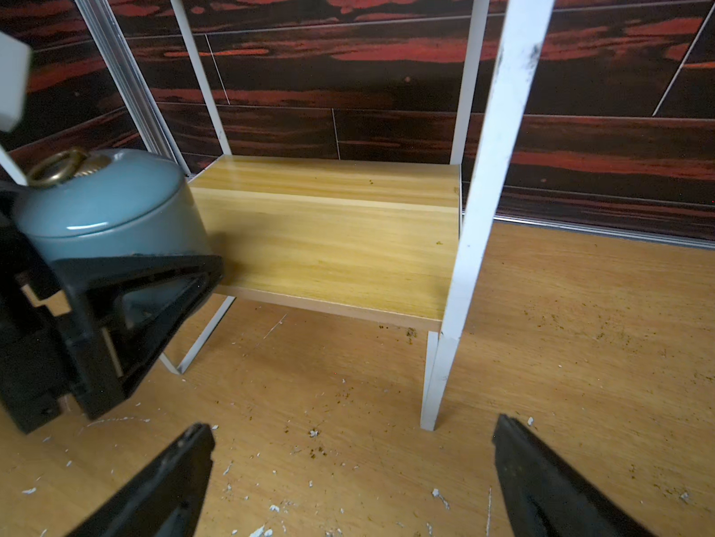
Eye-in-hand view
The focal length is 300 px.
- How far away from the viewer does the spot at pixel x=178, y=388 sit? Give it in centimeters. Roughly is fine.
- 34 cm or so.
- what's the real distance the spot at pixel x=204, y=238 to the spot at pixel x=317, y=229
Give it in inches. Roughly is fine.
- About 4 in.
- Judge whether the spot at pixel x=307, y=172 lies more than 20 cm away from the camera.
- yes
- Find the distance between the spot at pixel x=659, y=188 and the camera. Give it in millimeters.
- The spot at pixel x=659, y=188 sits about 447 mm away.
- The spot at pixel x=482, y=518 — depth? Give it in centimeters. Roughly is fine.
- It's 25 cm away.
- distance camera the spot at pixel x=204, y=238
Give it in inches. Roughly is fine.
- About 7 in from the camera.
